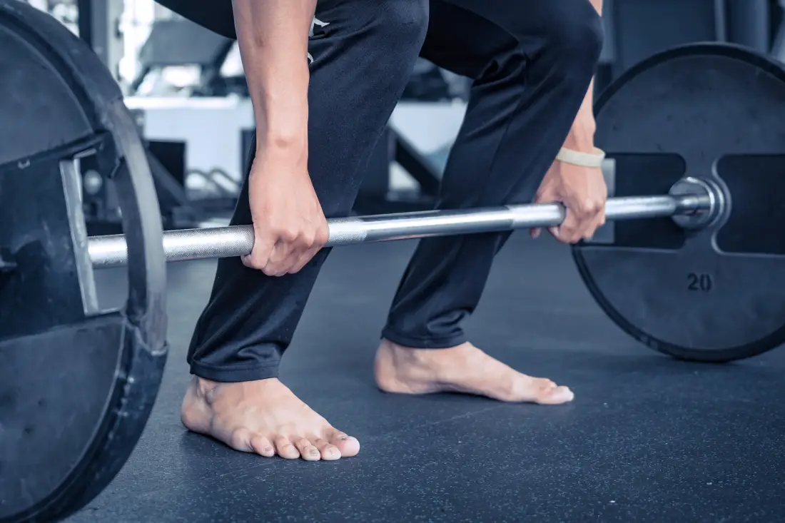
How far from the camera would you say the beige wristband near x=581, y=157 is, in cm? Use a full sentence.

Looking through the camera, the beige wristband near x=581, y=157 is about 193.1 centimeters away.

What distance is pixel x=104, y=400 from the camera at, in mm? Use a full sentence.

The depth of pixel x=104, y=400 is 1292 millimeters.

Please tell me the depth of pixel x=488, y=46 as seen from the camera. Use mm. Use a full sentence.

The distance from the camera to pixel x=488, y=46 is 1867 millimeters.

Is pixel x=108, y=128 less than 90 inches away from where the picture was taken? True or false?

true

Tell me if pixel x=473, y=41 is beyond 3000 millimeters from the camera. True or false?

false

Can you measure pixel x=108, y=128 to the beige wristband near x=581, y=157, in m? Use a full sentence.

Pixel x=108, y=128 and the beige wristband near x=581, y=157 are 0.816 meters apart.

